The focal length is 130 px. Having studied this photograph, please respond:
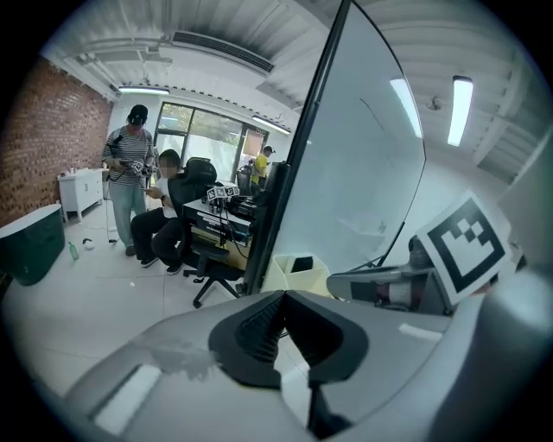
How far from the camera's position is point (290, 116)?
265.8cm

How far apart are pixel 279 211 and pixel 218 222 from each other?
69.2 centimetres

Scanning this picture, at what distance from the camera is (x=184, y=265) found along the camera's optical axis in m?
1.157

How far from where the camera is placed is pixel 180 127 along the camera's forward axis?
2136mm

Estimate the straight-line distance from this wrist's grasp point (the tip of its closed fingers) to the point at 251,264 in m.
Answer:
0.158

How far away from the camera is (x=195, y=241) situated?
79.7 cm

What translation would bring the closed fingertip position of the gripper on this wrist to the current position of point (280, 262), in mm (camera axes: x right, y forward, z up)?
(-3, 152, -29)

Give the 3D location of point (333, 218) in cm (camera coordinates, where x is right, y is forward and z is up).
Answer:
(13.2, 29.6, 0.8)

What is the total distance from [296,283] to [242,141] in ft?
11.598

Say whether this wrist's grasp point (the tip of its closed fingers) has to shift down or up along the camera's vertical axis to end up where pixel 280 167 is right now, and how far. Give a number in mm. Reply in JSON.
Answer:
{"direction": "up", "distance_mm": 135}

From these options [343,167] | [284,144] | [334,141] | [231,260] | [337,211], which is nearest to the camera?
[334,141]

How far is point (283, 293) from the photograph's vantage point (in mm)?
98

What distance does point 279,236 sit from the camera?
0.802ft

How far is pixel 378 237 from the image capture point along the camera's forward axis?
0.515 m

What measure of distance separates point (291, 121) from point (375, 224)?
3.389 metres

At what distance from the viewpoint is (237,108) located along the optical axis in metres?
2.432

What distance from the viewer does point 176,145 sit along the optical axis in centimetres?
226.6

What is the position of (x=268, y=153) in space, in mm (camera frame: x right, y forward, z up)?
(-214, 2627, 1495)

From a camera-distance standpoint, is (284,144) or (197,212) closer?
(197,212)

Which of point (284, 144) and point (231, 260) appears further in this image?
point (284, 144)

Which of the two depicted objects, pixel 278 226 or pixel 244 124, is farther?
pixel 244 124

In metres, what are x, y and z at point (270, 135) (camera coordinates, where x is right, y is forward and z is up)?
(-0.212, 3.024, 2.242)

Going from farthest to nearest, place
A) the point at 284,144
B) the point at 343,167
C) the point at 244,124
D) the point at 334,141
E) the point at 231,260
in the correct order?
the point at 284,144 > the point at 244,124 > the point at 231,260 > the point at 343,167 > the point at 334,141

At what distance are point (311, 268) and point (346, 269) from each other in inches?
11.02

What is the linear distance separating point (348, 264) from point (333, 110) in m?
0.496

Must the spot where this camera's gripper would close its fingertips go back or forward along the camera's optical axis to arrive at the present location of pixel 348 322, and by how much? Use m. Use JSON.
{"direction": "back", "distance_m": 0.058}

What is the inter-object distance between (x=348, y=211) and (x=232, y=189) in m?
0.805
